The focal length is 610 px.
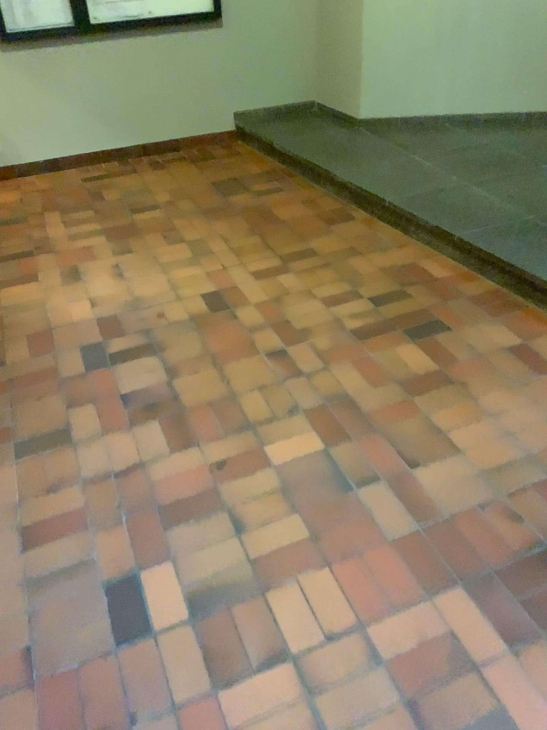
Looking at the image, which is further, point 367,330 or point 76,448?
point 367,330

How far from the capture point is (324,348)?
257 cm

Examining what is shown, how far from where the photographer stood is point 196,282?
3.08 m

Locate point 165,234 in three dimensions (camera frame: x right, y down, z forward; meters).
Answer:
(-0.63, -0.72, 3.56)

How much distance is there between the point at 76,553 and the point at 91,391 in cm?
77

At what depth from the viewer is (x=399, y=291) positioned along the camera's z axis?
2.91 metres

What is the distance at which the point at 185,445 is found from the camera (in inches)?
84.4

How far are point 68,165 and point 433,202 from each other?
2.72 meters

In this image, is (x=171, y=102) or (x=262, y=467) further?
(x=171, y=102)

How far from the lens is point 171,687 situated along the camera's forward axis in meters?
1.47

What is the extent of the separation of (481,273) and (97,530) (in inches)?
84.0

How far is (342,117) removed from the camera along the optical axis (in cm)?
468

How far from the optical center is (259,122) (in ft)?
15.5

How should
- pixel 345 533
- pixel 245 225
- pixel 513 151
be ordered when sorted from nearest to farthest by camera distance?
pixel 345 533, pixel 245 225, pixel 513 151

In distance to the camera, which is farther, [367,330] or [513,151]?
[513,151]

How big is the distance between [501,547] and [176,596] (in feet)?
3.06

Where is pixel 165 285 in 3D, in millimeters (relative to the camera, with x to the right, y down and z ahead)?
(-542, -364, 3064)

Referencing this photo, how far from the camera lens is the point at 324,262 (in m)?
3.18

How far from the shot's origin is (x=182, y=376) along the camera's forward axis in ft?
8.06

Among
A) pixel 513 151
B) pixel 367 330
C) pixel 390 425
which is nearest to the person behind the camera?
pixel 390 425

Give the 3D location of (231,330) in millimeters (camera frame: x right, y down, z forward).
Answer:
(-186, -118, 2707)

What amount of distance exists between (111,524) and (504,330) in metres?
1.78

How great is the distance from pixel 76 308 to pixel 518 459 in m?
2.07
